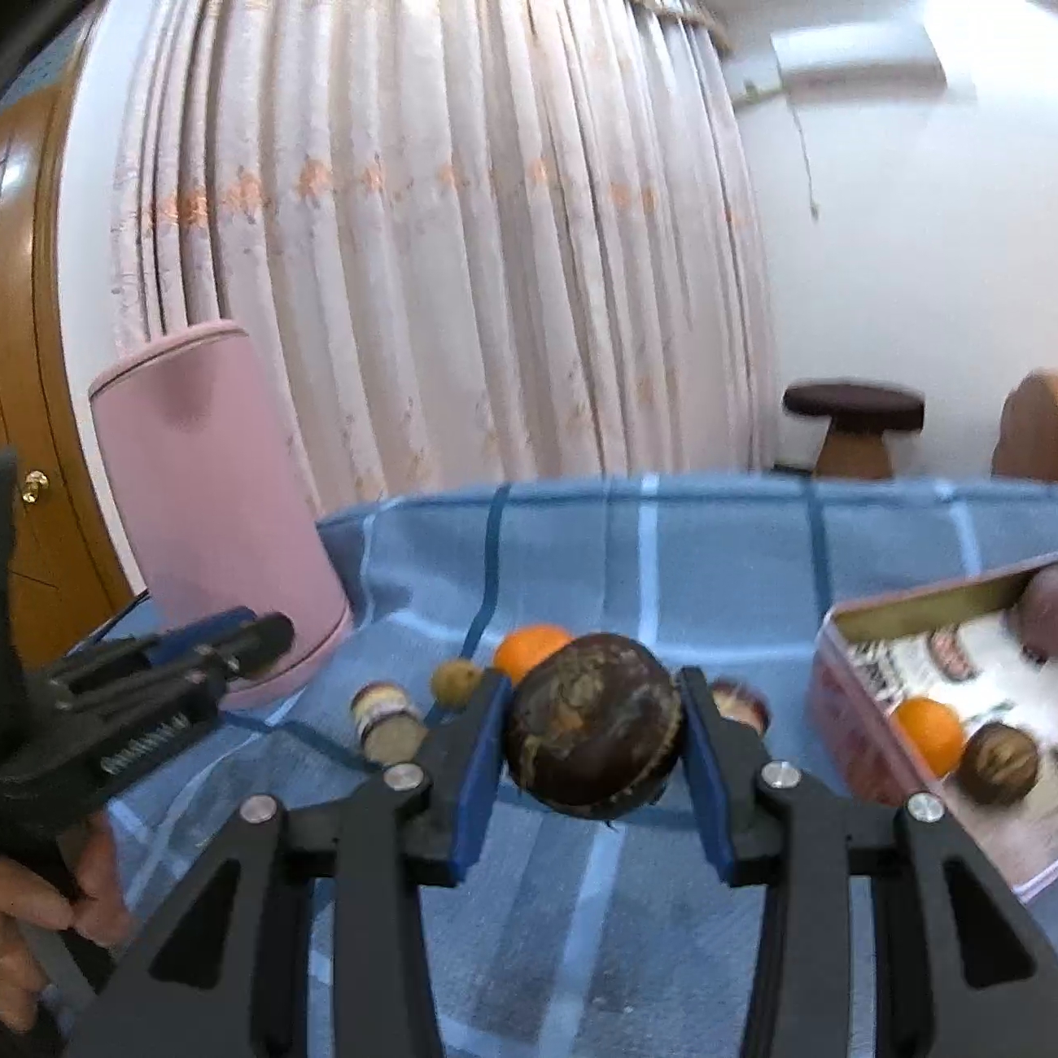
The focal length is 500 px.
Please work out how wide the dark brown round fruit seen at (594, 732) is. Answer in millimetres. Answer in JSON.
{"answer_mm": 38}
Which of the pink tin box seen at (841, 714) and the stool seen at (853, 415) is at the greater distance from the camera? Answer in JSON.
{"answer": "stool"}
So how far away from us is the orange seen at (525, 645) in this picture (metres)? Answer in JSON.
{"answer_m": 0.232}
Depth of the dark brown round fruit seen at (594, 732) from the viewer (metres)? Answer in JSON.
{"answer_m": 0.095}
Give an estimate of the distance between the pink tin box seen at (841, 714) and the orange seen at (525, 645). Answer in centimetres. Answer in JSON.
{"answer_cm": 14.5}
